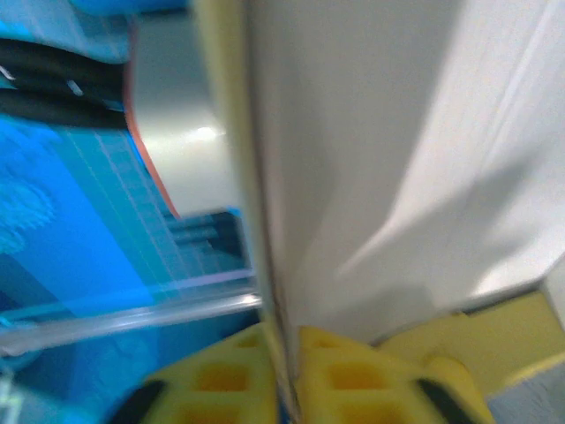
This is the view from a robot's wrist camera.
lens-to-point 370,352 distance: 0.07 m.
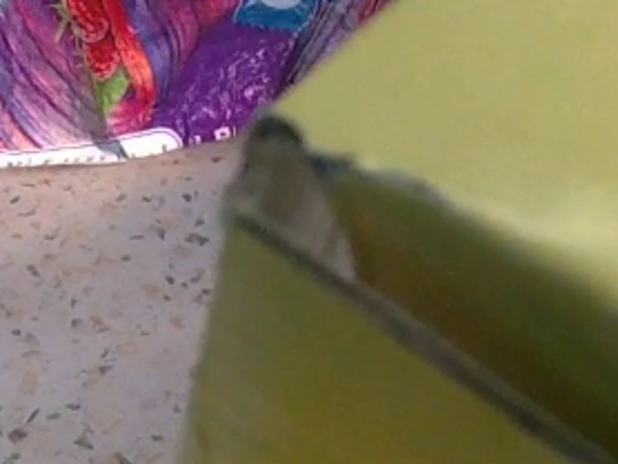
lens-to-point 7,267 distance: 0.19 m.
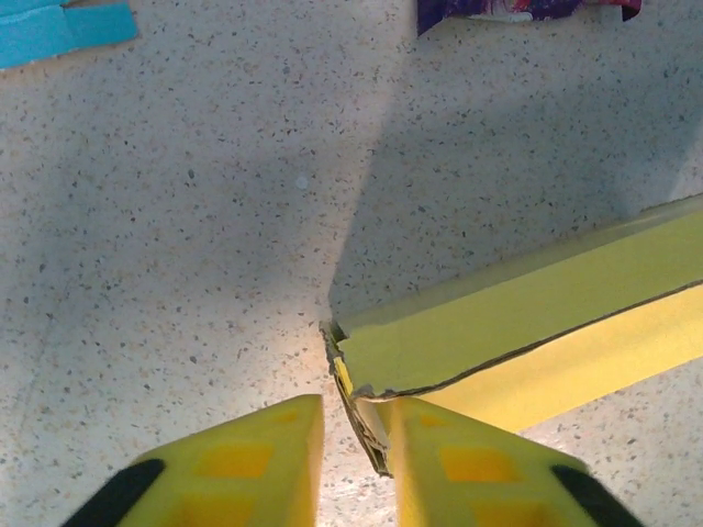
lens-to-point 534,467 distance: 0.06 m.
